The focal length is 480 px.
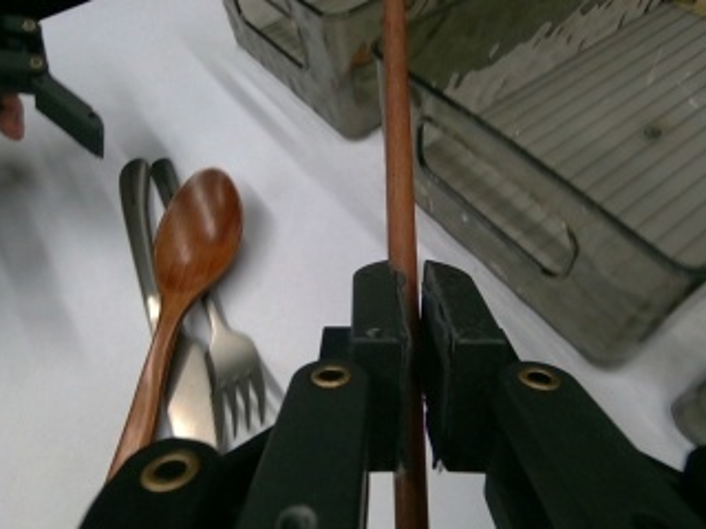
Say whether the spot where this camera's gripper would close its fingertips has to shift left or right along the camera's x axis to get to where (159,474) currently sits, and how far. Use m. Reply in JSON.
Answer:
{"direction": "left", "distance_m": 0.033}

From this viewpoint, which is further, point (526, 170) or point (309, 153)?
point (309, 153)

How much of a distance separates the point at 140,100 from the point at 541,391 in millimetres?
342

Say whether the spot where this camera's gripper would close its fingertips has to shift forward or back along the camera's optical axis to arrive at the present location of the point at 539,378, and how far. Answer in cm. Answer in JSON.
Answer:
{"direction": "back", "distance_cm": 4.3}

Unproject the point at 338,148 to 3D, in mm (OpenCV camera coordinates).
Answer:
(-8, -67, 278)

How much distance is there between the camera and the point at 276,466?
52mm

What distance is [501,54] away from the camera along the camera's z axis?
0.26 meters

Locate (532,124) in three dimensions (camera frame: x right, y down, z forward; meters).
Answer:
(0.102, -0.079, 0.270)

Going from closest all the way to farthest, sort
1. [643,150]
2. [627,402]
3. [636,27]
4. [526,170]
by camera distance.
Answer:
[526,170]
[627,402]
[643,150]
[636,27]

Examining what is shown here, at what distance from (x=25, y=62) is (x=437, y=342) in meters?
0.26

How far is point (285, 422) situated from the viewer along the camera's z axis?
0.06 meters

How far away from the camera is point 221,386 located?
202mm

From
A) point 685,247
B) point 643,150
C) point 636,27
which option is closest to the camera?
point 685,247

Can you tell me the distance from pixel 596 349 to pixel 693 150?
0.14 m

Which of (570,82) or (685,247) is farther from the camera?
(570,82)

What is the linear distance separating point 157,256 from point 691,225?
252 mm

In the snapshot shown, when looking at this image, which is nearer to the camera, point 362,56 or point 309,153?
point 362,56

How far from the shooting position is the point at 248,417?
0.641 ft

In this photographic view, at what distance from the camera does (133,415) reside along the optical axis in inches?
7.58

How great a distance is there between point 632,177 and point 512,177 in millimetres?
115

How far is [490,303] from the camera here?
0.21m

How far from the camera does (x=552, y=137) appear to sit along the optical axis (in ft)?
0.86

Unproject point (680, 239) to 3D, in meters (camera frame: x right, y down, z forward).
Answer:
(0.152, -0.012, 0.218)

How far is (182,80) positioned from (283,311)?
0.685ft

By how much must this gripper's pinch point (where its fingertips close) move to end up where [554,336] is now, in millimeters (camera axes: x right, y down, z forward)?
(75, 22, 88)

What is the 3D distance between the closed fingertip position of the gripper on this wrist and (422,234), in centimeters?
12.9

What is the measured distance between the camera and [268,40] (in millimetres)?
294
